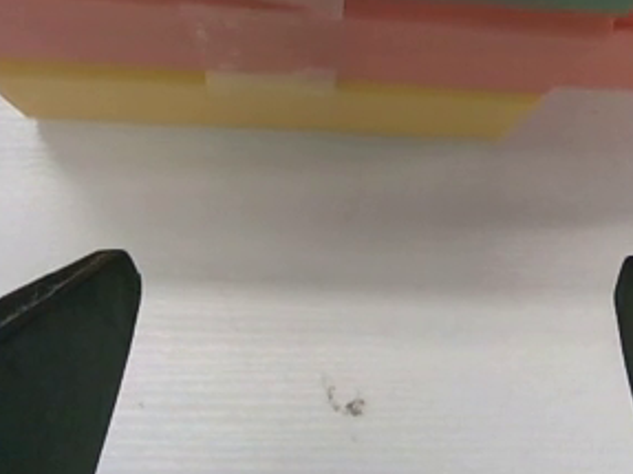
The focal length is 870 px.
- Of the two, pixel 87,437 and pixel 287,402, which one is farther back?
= pixel 287,402
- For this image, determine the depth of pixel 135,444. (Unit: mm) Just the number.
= 347
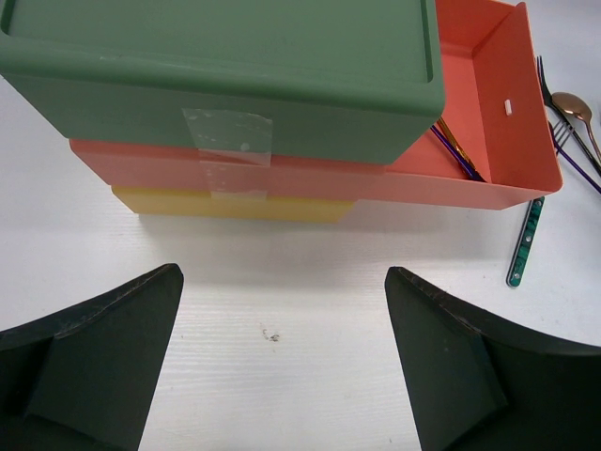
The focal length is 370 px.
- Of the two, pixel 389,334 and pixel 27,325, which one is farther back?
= pixel 389,334
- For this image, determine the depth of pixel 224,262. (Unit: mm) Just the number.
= 350
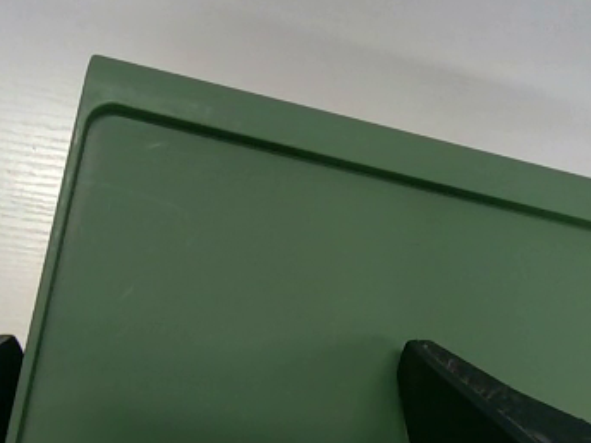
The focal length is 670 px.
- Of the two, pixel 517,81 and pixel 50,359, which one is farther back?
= pixel 517,81
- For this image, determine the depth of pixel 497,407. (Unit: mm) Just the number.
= 103
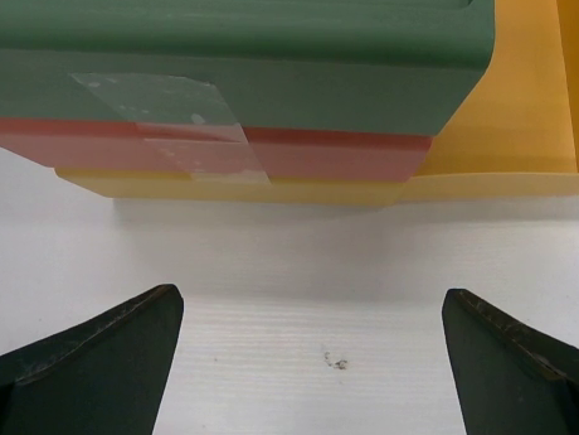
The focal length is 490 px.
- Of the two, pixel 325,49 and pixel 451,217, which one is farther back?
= pixel 451,217
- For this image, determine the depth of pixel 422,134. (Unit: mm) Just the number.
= 188
